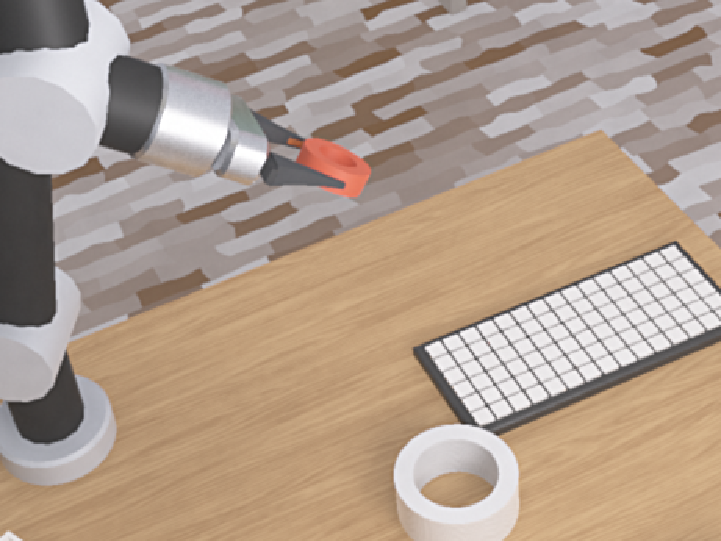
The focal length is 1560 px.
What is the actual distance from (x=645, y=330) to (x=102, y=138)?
25.37 inches

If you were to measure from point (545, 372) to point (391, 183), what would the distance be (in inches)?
52.88

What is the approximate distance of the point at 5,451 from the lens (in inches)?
57.30

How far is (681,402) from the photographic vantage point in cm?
147.9

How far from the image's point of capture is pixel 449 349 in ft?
5.005

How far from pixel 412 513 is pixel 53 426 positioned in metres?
0.347

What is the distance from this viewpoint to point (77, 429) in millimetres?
1465

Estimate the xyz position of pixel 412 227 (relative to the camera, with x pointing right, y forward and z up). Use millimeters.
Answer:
(55, 1675, 46)

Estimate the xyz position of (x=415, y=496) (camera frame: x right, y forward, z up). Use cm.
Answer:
(4.8, 136.6, -19.8)

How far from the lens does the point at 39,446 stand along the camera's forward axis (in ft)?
4.776

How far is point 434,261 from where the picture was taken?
1.636 metres

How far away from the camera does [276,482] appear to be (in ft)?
4.753

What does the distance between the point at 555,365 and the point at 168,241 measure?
4.472 feet

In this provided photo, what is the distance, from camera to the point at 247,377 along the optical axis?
5.062 feet
